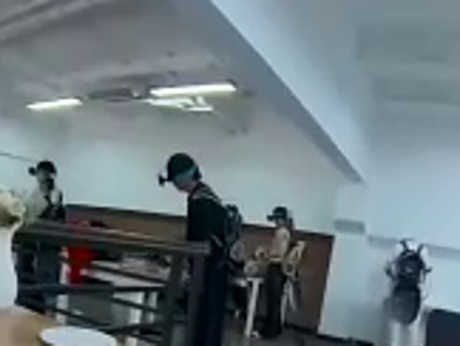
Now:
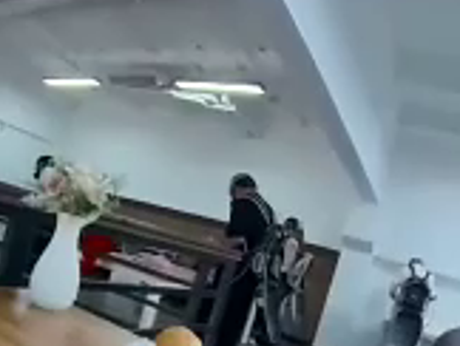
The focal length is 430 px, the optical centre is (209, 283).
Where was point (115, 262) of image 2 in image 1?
[96, 269]
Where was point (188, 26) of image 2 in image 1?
[154, 36]
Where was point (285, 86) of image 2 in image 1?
[254, 81]
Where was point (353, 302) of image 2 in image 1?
[352, 283]
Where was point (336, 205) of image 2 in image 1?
[324, 190]
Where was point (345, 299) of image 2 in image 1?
[343, 281]
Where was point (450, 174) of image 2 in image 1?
[432, 144]
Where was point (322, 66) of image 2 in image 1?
[266, 57]
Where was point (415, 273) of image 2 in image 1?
[408, 247]
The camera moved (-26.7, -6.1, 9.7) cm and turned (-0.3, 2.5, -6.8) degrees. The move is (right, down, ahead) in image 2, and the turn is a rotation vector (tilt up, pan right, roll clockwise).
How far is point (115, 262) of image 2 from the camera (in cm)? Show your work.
Same point in image 1: (96, 269)
Lens distortion: small
Corrected for the turn = (96, 269) rotated by (0.3, -2.5, 6.8) degrees = (78, 252)
Parallax in x = 78 - 115 = -37 px
Pixels from centre = 78 - 209 = -131 px
Depth = (focal length · move right - pixels from centre · move ahead) / parallax = (430 · (-26.7) - (-131) · 9.7) / (-37) = (-11481 - (-1270.7)) / (-37) = -10210.3 / (-37) = 276.0 cm
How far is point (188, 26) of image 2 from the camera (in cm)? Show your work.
Same point in image 1: (154, 36)
Lens distortion: too large to triangulate
Depth by eye ≈ 467.5 cm
